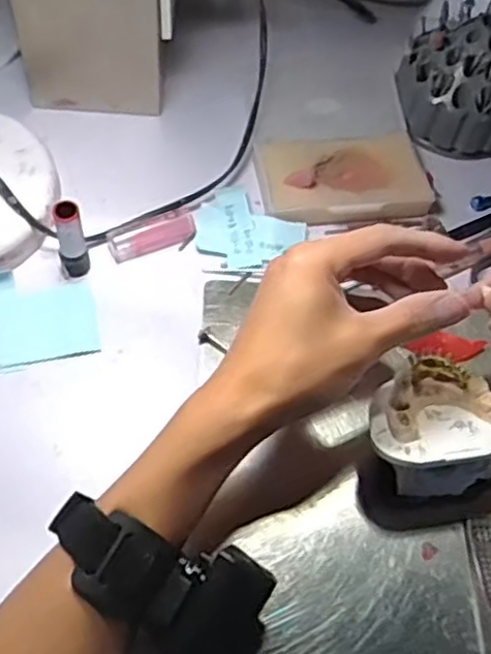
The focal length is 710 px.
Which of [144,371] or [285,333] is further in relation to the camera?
[144,371]

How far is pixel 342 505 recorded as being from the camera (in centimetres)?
39.8

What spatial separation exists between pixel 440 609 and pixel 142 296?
0.822 ft

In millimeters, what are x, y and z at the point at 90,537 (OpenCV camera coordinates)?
(-66, 88, 304)

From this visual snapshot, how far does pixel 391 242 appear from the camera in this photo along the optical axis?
34.9cm

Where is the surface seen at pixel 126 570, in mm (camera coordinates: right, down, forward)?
(-50, 101, 301)

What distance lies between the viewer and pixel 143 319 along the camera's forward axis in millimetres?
453

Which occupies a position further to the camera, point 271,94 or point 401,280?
point 271,94

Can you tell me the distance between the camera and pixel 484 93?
494 millimetres

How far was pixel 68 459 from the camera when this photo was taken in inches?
15.81

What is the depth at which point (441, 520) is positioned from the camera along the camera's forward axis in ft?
1.31

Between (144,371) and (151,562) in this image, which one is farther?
(144,371)

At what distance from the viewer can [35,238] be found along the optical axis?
460 mm

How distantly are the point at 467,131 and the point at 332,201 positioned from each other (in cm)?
12.0

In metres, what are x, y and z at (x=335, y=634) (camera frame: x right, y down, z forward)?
(0.045, 0.155, 0.370)

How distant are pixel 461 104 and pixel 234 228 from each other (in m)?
0.19

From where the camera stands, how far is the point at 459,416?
0.38 meters

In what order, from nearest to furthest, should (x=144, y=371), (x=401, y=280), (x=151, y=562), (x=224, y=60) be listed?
(x=151, y=562)
(x=401, y=280)
(x=144, y=371)
(x=224, y=60)

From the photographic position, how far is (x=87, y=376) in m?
0.43

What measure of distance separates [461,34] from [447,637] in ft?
1.26

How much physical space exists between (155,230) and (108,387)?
114mm

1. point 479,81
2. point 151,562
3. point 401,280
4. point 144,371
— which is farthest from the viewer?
point 479,81

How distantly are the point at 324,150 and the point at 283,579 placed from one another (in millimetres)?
298
